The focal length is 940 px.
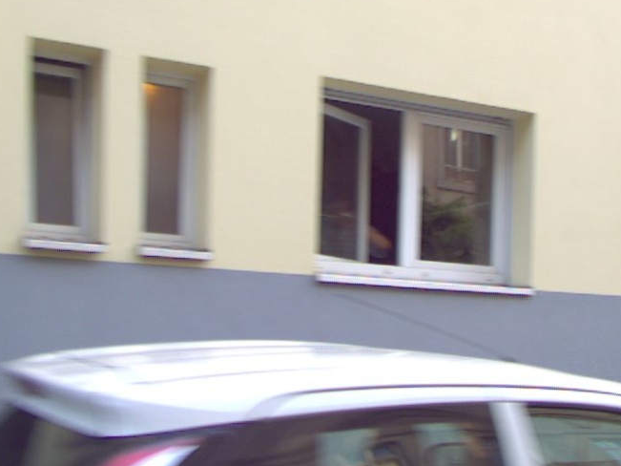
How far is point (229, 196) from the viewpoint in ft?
17.9

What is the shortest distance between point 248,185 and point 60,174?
4.11 ft

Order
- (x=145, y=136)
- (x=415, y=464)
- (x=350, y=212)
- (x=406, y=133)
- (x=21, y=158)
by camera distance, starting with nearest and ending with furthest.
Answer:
(x=415, y=464) < (x=21, y=158) < (x=145, y=136) < (x=406, y=133) < (x=350, y=212)

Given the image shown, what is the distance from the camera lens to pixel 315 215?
22.3 ft

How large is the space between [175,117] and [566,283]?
2.91 metres

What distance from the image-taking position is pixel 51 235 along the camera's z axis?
5.22m

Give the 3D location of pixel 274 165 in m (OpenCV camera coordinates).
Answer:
(-0.22, -0.37, 5.62)

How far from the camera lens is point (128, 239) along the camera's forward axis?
17.0ft

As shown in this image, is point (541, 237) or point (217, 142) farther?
point (541, 237)

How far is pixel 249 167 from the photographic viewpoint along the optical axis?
5558mm

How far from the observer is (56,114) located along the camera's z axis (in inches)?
233

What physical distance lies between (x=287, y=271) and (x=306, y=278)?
0.40ft

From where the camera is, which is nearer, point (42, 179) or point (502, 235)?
point (42, 179)

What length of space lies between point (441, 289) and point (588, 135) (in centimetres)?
168

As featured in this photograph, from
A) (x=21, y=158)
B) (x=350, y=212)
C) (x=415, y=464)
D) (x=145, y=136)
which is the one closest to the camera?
(x=415, y=464)

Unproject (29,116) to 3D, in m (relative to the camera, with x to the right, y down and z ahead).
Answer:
(-1.58, -0.62, 5.38)

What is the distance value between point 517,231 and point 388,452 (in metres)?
4.76

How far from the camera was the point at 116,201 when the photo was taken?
518 centimetres

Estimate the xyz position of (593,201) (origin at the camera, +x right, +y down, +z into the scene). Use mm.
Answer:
(2014, -202, 6795)

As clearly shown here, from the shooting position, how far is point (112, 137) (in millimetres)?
5195

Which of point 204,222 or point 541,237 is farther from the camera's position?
point 541,237

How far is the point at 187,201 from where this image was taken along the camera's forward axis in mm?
5600

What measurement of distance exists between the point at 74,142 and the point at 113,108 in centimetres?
34
